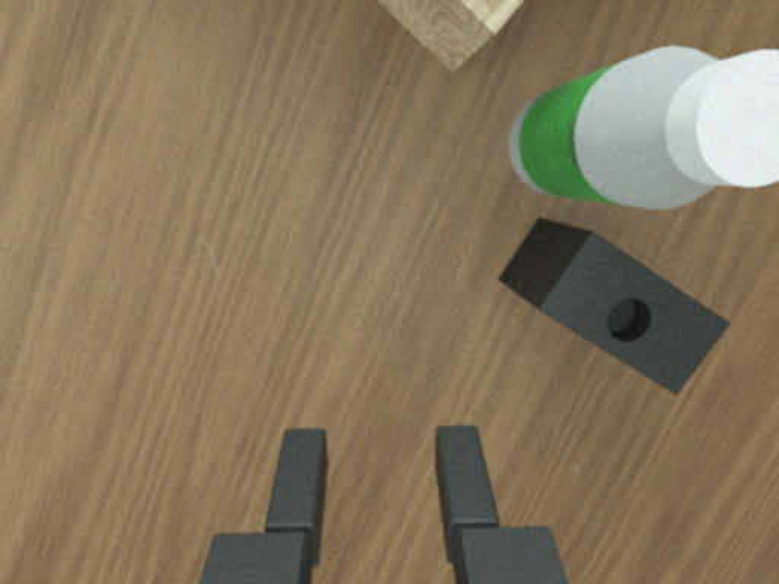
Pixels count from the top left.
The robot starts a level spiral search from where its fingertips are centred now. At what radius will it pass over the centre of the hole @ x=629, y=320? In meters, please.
0.10 m.
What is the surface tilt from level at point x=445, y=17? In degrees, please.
90°.
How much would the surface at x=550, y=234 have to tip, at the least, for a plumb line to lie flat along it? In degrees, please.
0°.
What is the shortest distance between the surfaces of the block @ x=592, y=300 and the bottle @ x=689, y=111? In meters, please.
0.01 m.
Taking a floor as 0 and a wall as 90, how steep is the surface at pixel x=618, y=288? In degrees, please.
0°.
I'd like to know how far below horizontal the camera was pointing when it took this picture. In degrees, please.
77°.
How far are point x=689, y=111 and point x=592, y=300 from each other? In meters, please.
0.09 m.
